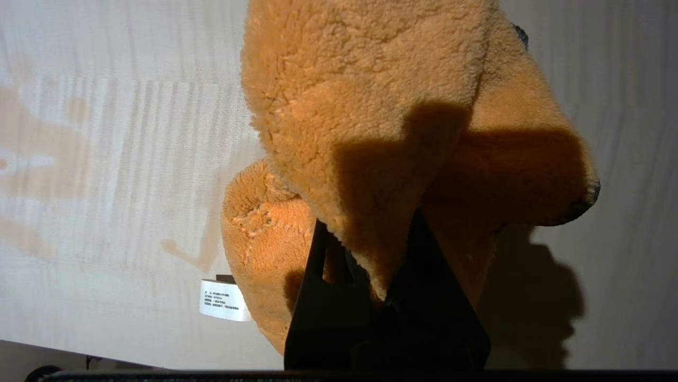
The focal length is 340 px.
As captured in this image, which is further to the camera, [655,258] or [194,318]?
[194,318]

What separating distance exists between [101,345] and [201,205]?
0.136 metres

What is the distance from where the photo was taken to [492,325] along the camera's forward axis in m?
0.208

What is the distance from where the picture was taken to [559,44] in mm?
191

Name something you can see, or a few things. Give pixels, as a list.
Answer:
- cloth (371, 132)

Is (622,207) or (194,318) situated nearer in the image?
(622,207)

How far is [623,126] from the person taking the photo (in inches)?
7.44

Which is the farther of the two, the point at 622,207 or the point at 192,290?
the point at 192,290

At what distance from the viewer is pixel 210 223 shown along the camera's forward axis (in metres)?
0.231

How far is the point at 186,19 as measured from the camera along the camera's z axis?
222 millimetres

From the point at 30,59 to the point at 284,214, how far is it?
258 mm

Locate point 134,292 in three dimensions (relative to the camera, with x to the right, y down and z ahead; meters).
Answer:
(-0.149, 0.072, 0.243)

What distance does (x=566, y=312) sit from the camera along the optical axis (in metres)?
0.201

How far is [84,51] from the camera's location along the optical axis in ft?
0.773

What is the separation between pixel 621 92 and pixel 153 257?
0.310m

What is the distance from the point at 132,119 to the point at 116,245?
9.1cm

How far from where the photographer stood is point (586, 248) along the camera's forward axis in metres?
0.196

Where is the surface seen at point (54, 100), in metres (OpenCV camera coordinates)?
(-0.206, -0.066, 0.242)
